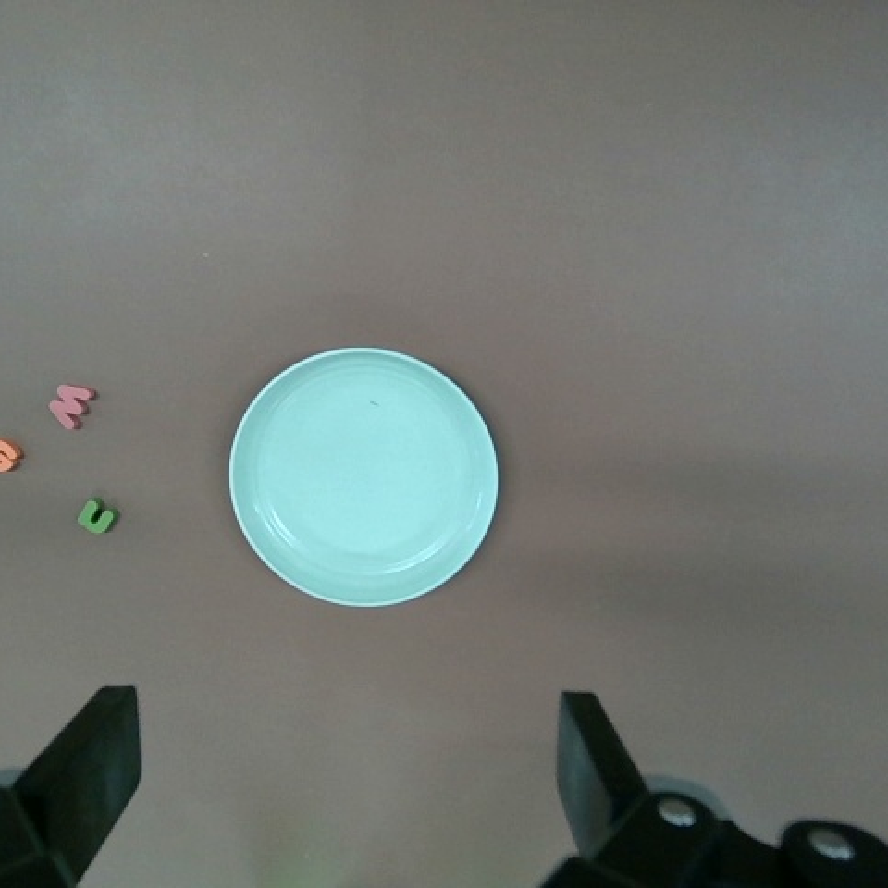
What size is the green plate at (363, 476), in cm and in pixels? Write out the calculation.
True size ≈ 19.9 cm
Edge pixels: (230, 478), (498, 478)
Size in pixels = 498 - 230 = 268 px
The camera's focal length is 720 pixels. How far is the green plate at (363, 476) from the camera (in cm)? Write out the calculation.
Distance = focal length · true size / size in pixels = 720 · 19.9 / 268 = 53.5 cm
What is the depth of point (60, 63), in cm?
49.4
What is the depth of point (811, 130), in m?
0.48
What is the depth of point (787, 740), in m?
0.59
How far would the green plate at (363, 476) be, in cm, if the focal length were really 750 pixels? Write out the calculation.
Distance = focal length · true size / size in pixels = 750 · 19.9 / 268 = 55.7 cm
